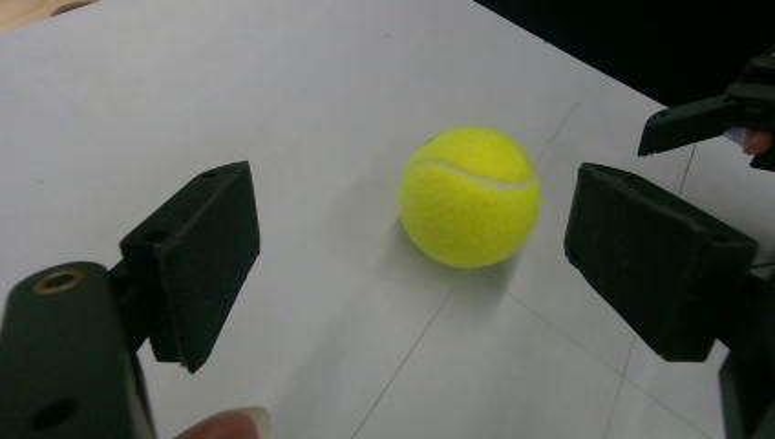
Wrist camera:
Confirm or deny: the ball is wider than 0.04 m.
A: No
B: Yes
B
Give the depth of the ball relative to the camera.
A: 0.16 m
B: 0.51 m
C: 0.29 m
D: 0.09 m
A
